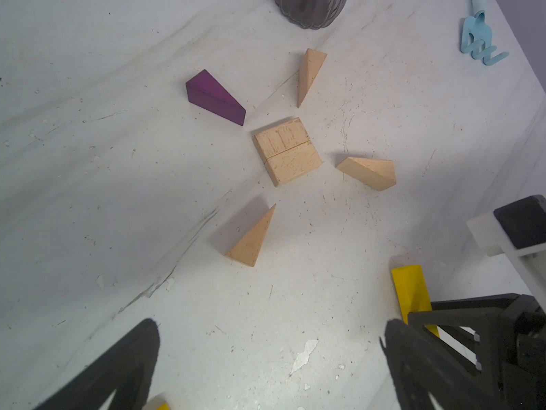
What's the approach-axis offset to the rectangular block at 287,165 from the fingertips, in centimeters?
around 17.3 cm

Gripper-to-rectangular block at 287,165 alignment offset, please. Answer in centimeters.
right by 1.4 cm, then up by 1.0 cm

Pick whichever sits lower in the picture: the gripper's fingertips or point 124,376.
point 124,376

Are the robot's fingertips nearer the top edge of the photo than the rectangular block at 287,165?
no

